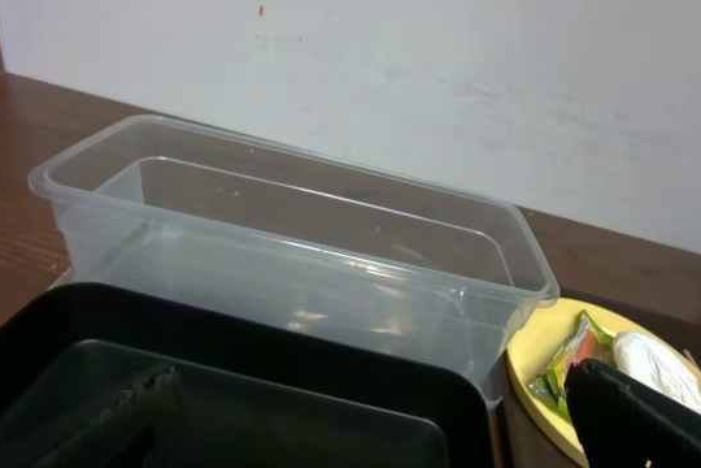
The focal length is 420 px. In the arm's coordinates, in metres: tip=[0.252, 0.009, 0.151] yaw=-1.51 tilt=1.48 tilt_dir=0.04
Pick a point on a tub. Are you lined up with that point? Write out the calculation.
Tub: at (281, 278)
Spot straight below the gripper: below the picture
Error right in the picture ≈ -0.034 m
Error up in the picture ≈ 0.140 m
Picture right, in the arm's axes = (cos(yaw), sin(yaw)) = (cos(-1.51), sin(-1.51)) = (0.061, -0.998)
Picture up, in the arm's axes = (-sin(yaw), cos(yaw)) = (0.998, 0.061)
Move = error right * picture right + error up * picture up = -0.034 * (0.061, -0.998) + 0.140 * (0.998, 0.061) = (0.138, 0.042) m
Goal = tip + move = (0.252, 0.009) + (0.138, 0.042) = (0.390, 0.051) m
Distance to move = sqrt(0.138^2 + 0.042^2) = 0.144 m
Lined up (within 0.02 m)? 0.144 >= 0.02, so no
